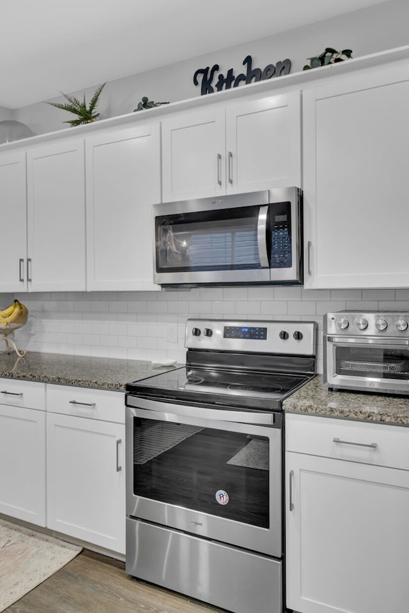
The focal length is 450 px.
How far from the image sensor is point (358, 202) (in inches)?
75.9

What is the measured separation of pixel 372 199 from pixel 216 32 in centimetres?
133

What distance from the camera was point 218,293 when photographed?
260 centimetres

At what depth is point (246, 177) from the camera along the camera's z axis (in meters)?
2.17

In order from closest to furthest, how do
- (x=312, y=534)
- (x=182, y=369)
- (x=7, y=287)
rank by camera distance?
(x=312, y=534) < (x=182, y=369) < (x=7, y=287)

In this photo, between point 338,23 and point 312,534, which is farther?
point 338,23

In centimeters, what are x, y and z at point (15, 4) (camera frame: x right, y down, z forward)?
(-92, -147, 219)

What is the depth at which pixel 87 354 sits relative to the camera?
3.09 m

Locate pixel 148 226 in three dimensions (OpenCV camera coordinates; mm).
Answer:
(-302, -436, 2441)

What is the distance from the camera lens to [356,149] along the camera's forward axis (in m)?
1.92

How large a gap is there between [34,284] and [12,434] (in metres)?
0.93

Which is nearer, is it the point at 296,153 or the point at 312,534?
the point at 312,534

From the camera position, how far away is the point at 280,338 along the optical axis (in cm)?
233

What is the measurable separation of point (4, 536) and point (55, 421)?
0.75 metres

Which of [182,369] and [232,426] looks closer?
[232,426]

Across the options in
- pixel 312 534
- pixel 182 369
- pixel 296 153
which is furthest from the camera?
pixel 182 369

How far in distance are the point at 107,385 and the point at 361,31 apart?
2140 mm

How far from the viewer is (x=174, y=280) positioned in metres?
2.32

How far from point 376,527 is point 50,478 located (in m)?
1.61

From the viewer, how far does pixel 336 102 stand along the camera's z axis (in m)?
1.96

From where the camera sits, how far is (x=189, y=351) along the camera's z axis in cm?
259

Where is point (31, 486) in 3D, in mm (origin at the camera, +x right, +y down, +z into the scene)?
(-933, 972, 2436)

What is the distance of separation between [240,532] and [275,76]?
2236 mm
